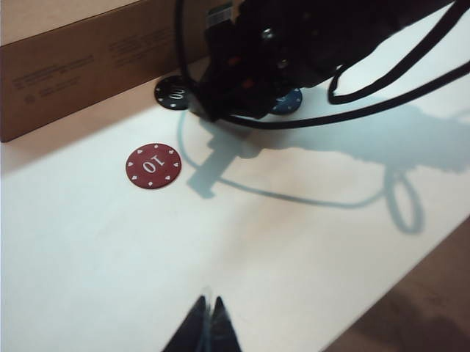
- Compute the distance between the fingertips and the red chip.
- The gap is 160 mm.
